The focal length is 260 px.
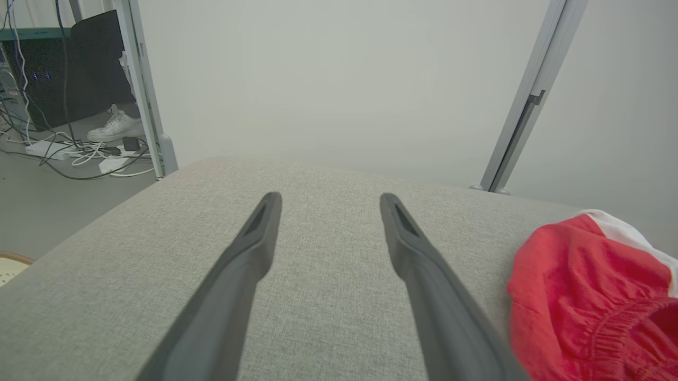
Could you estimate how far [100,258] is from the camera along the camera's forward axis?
0.813 feet

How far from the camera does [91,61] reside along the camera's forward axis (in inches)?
51.67

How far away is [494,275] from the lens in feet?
0.832

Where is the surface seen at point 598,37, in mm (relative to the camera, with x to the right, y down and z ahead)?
(542, -306, 514)

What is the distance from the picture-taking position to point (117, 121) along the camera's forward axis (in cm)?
136.5

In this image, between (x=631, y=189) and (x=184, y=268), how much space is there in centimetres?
99.0

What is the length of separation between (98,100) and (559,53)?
6.920 feet

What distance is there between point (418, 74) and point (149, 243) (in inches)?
24.28

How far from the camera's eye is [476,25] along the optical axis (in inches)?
21.72

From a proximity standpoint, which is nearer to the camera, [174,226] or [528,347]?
[528,347]

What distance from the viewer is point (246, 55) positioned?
2.238 feet

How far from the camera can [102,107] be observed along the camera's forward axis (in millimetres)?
1512

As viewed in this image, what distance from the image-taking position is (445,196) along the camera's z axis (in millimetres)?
399

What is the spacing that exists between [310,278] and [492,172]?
65.4cm

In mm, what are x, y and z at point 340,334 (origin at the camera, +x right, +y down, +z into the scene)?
(1, 114, 196)

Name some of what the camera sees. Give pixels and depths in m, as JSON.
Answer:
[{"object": "garment", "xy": [583, 296], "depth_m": 0.201}]

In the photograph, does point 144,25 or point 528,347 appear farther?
point 144,25

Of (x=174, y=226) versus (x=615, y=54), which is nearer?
(x=174, y=226)
